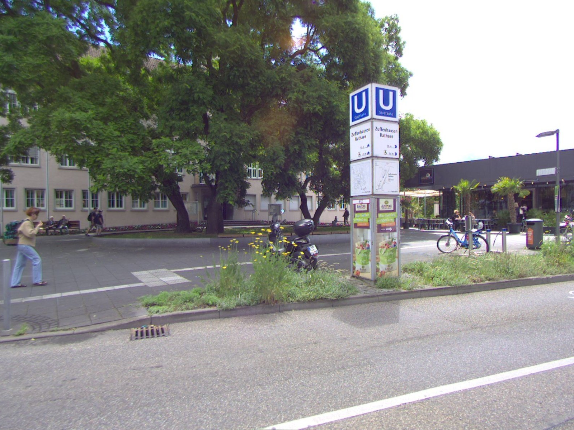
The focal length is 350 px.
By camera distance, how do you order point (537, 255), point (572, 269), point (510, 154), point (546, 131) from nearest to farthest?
point (572, 269) < point (537, 255) < point (546, 131) < point (510, 154)

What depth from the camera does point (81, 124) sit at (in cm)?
1023

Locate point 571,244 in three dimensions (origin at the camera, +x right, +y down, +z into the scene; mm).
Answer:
(9114, 912, 11677)

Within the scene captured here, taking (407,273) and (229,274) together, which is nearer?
(229,274)

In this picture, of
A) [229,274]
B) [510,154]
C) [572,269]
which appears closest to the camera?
[229,274]

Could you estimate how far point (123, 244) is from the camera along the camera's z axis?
13903mm

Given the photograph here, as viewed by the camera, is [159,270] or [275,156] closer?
[159,270]

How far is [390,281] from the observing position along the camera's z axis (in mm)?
7279

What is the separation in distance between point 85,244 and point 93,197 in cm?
1644

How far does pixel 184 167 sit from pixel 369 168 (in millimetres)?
6169

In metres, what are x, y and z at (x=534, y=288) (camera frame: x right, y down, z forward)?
(5.33, 1.54, 7.81)

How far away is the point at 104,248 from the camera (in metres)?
13.3

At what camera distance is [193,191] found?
110ft

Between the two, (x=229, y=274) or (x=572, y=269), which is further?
(x=572, y=269)

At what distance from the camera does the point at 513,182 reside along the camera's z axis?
2081 cm

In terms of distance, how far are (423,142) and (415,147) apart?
63 cm

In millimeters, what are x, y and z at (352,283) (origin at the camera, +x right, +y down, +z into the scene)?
(1347, 1363, 7379)

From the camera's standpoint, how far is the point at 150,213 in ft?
103

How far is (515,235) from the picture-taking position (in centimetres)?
1762

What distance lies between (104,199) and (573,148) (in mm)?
32209

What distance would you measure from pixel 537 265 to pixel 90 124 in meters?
13.0

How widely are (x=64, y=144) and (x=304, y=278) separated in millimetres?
8566

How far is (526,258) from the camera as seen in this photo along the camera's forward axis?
10068 millimetres
